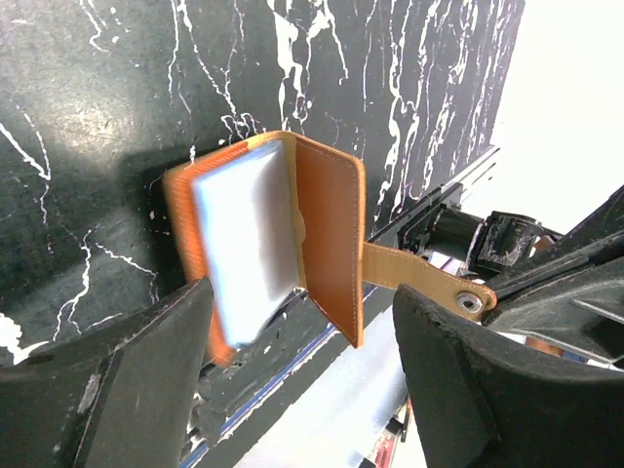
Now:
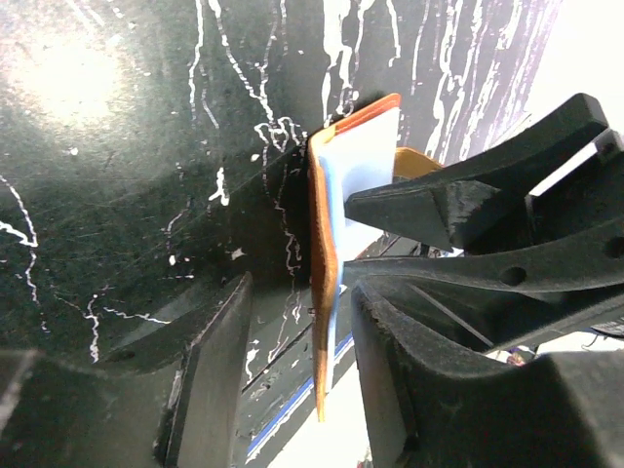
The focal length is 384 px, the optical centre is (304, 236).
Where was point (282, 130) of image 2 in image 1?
[244, 123]
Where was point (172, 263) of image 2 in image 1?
[151, 218]
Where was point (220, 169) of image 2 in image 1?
[192, 146]
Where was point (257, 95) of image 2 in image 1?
[222, 92]
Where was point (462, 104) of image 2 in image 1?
[418, 127]
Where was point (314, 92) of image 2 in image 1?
[271, 96]
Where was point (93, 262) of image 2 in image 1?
[90, 202]
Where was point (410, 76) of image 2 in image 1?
[361, 95]
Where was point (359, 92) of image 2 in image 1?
[312, 102]
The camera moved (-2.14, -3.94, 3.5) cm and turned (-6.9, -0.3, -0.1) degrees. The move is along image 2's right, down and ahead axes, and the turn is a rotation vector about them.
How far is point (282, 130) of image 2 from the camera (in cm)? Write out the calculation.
In image 1: (244, 123)
Lens distortion: small
Corrected for the turn = (244, 123) rotated by (6.9, 0.3, 0.1) degrees = (244, 71)
Disparity in y = 71 - 130 = -59 px
Pixels from centre = 71 - 236 = -165 px
Depth = (focal length · move down - pixels from centre · move ahead) / disparity = (384 · (-3.94) - (-165) · 3.5) / (-59) = (-1512.96 - (-577.5)) / (-59) = -935.46 / (-59) = 15.9 cm
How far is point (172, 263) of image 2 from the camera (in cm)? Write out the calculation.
In image 1: (151, 218)
Lens distortion: small
Corrected for the turn = (151, 218) rotated by (6.9, 0.3, 0.1) degrees = (151, 171)
Disparity in y = 171 - 263 = -92 px
Pixels from centre = 171 - 236 = -65 px
Depth = (focal length · move down - pixels from centre · move ahead) / disparity = (384 · (-3.94) - (-65) · 3.5) / (-92) = (-1512.96 - (-227.5)) / (-92) = -1285.46 / (-92) = 14.0 cm
